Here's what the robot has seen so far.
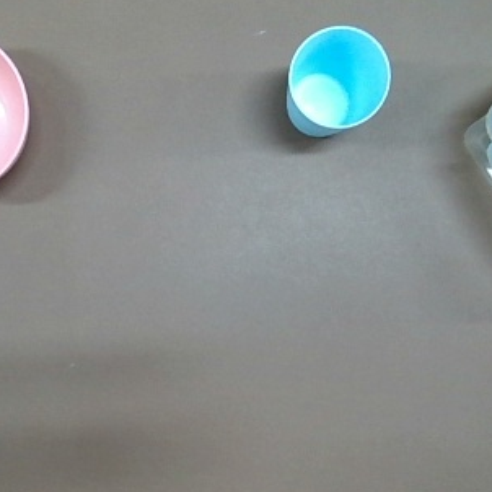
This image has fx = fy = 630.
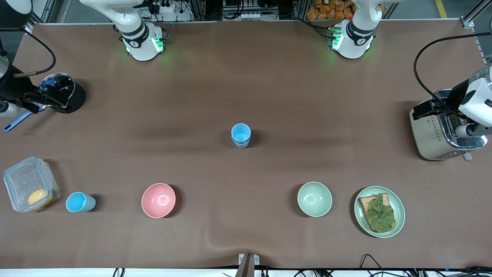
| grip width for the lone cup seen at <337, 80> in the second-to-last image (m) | 0.082 |
